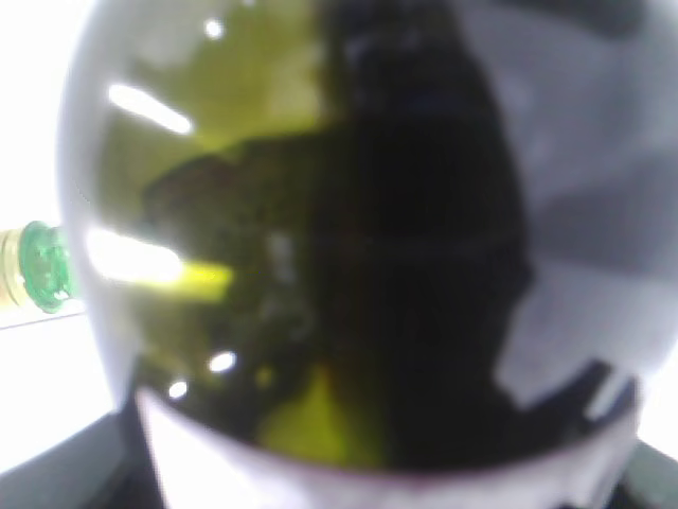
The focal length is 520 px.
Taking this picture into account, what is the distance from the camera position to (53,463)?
0.07 metres

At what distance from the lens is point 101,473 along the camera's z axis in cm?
6.8

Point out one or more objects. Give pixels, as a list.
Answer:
- dark green bottle glass (308,244)

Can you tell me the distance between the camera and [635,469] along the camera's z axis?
7.1cm

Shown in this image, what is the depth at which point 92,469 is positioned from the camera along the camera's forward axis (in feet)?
0.23

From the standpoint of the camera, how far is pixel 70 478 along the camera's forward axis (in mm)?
67
